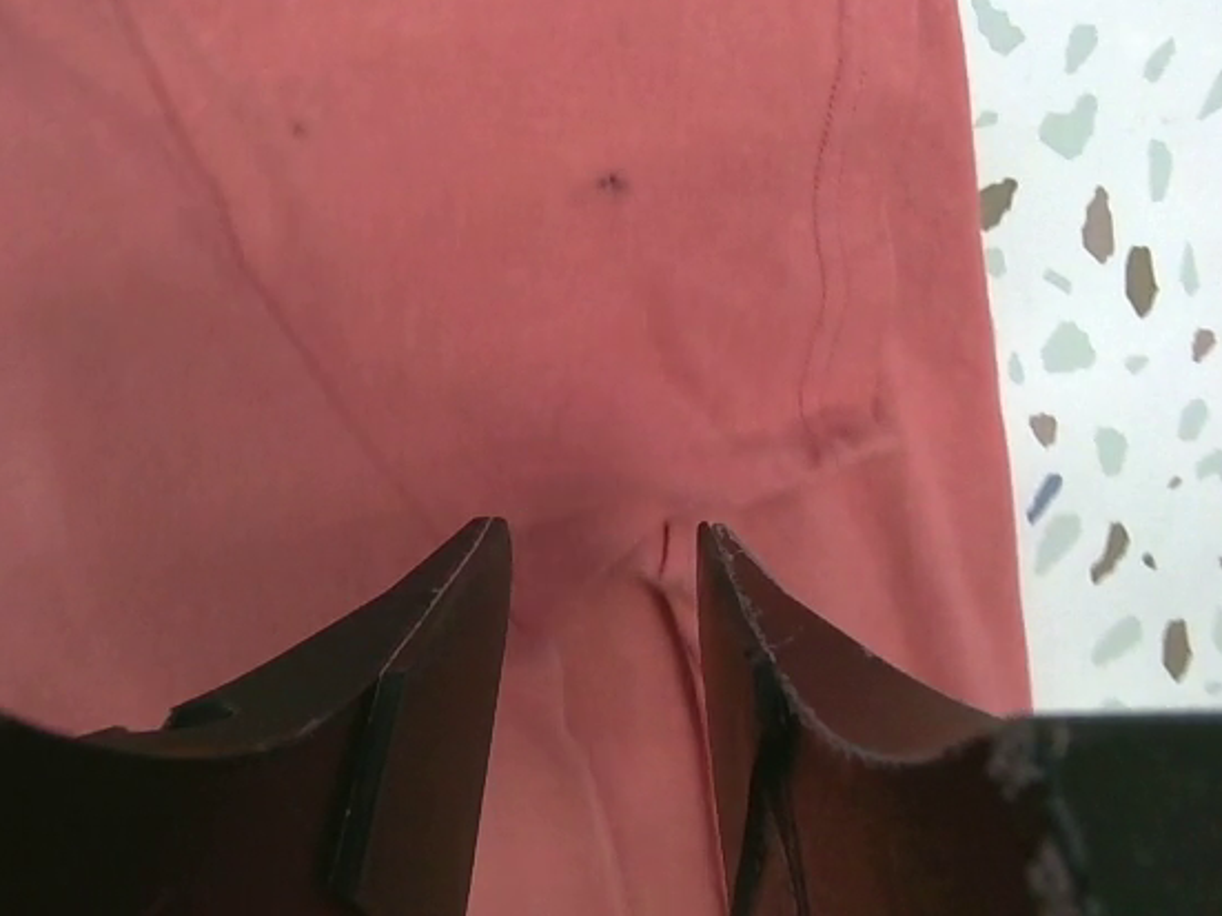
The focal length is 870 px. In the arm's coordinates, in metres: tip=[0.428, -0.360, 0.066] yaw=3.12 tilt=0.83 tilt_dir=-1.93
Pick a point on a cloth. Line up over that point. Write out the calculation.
Cloth: pixel (380, 200)
Spot straight below the gripper: (545, 498)
Gap right in the image ≈ -0.033 m
Gap up in the image ≈ 0.061 m
Image right, in the arm's axes = (cos(yaw), sin(yaw)) = (cos(3.12), sin(3.12)) = (-1.000, 0.022)
Image up, in the arm's axes = (-sin(yaw), cos(yaw)) = (-0.022, -1.000)
Move = gap right · image right + gap up · image up = -0.033 · (-1.000, 0.022) + 0.061 · (-0.022, -1.000) = (0.032, -0.062) m
Target = tip + move = (0.428, -0.360) + (0.032, -0.062) = (0.460, -0.422) m
Distance to move = √(0.032² + (-0.062)²) = 0.070 m
Lined up already (within 0.02 m)? 0.070 ≥ 0.02, so no
